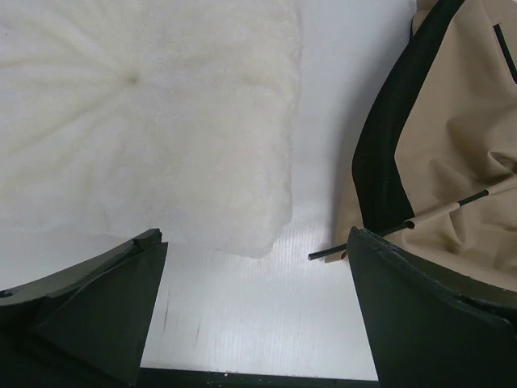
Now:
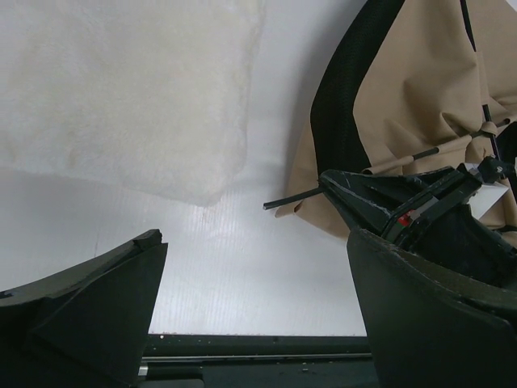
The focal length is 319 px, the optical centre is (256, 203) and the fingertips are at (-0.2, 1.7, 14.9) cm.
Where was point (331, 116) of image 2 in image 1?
[371, 168]
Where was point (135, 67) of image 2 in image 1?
[193, 153]
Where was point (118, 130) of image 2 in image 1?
[183, 203]
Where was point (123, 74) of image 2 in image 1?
[185, 159]
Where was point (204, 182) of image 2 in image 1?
[255, 238]
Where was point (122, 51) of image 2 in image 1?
[183, 141]
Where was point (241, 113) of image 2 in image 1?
[284, 176]
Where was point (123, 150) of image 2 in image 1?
[187, 218]
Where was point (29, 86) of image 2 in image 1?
[119, 176]
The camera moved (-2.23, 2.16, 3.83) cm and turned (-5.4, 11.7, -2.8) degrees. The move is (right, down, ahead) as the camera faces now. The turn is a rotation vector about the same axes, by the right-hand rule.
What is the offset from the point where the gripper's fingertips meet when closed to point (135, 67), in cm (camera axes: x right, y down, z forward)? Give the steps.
In image 1: (193, 153)
Lens distortion: small
With the camera's turn undone = (193, 153) rotated by (5.4, -11.7, 2.8) degrees = (123, 112)
Parallax in y = 112 - 67 = 45 px
Pixels from centre = 112 - 203 = -91 px
Depth = (focal length · move down - pixels from centre · move ahead) / parallax = (319 · 2.16 - (-91) · 3.83) / 45 = (689.04 - (-348.53)) / 45 = 1037.57 / 45 = 23.1 cm
Right of the camera = (x - centre x) · depth / focal length = (135 - 256) · 23.1 / 319 = -8.8 cm
Down from the camera = (y - centre y) · depth / focal length = (67 - 203) · 23.1 / 319 = -9.8 cm
Offset = (right, down, depth) - fingertips = (-8.8, -9.8, 23.1) - (-0.2, 1.7, 14.9) = (-8.6, -11.5, 8.2) cm
Would the fingertips close on that exact spot? no
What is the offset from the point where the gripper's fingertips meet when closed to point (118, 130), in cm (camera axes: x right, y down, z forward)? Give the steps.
In image 1: (183, 203)
Lens distortion: small
With the camera's turn undone = (183, 203) rotated by (5.4, -11.7, 2.8) degrees = (110, 166)
Parallax in y = 166 - 130 = 36 px
Pixels from centre = 166 - 203 = -37 px
Depth = (focal length · move down - pixels from centre · move ahead) / parallax = (319 · 2.16 - (-37) · 3.83) / 36 = (689.04 - (-141.71)) / 36 = 830.75 / 36 = 23.1 cm
Right of the camera = (x - centre x) · depth / focal length = (118 - 256) · 23.1 / 319 = -10.0 cm
Down from the camera = (y - centre y) · depth / focal length = (130 - 203) · 23.1 / 319 = -5.3 cm
Offset = (right, down, depth) - fingertips = (-10.0, -5.3, 23.1) - (-0.2, 1.7, 14.9) = (-9.8, -7.0, 8.2) cm
Would the fingertips close on that exact spot? no
